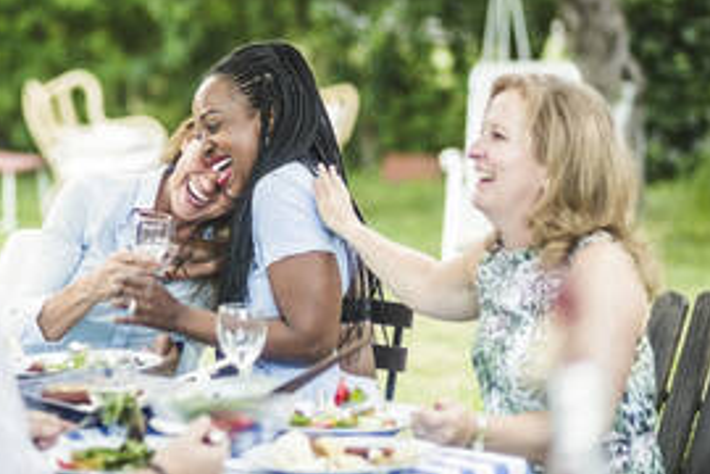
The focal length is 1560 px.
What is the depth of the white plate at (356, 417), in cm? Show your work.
Edges: (287, 425), (409, 418)
Physical size ≈ 22.1 cm
Size in pixels = √((409 − 287)² + (425 − 418)²) = 122 px
Distance = focal length × physical size / size in pixels = 1560 × 22.1 / 122 = 282.6 cm
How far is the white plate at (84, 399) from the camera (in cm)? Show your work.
Edges: (37, 397), (144, 397)
Physical size ≈ 19.7 cm
Size in pixels = 144 − 37 = 107 px
Distance = focal length × physical size / size in pixels = 1560 × 19.7 / 107 = 287.2 cm
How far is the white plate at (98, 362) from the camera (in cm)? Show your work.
Edges: (18, 362), (164, 359)
Physical size ≈ 30.9 cm
Size in pixels = √((164 − 18)² + (362 − 359)²) = 146 px
Distance = focal length × physical size / size in pixels = 1560 × 30.9 / 146 = 330.2 cm
